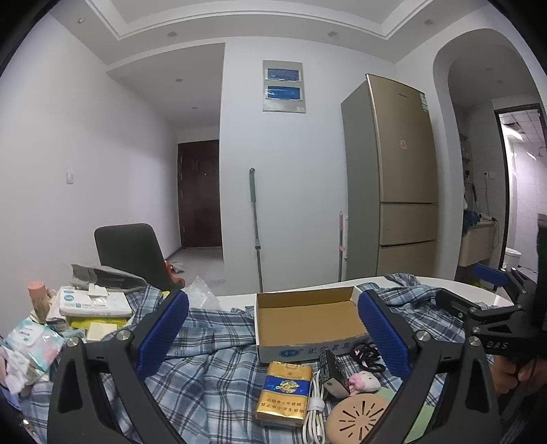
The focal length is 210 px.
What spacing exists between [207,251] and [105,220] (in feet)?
7.738

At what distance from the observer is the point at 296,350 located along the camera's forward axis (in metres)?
0.277

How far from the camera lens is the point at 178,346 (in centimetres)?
27.8

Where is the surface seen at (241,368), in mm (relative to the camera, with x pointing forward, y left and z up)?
(264, 47, -207)

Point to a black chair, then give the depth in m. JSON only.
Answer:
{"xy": [133, 253], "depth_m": 0.807}

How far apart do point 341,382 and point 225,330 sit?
0.715ft

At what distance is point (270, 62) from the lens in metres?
1.300

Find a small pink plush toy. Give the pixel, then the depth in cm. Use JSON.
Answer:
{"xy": [364, 381], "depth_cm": 20.1}

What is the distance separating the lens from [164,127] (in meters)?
2.994

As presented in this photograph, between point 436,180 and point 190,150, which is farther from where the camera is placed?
point 190,150

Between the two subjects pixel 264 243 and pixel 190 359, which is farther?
pixel 264 243

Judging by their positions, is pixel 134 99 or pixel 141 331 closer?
pixel 141 331

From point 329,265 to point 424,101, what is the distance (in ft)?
4.833

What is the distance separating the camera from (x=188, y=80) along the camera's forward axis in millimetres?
1879

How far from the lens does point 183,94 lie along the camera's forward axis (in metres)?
2.237

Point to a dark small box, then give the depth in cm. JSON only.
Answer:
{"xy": [333, 374], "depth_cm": 20.0}

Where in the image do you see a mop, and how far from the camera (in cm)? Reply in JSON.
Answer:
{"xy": [256, 219], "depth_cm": 147.1}

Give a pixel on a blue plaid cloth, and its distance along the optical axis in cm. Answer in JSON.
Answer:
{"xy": [212, 348], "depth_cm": 29.3}

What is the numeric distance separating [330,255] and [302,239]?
261mm

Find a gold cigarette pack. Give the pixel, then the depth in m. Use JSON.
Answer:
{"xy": [285, 393], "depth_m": 0.183}

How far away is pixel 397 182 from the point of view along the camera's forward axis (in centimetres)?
103.9

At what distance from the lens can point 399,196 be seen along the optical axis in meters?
1.052

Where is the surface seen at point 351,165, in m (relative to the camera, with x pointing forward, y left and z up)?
(1.413, -0.571, 0.477)
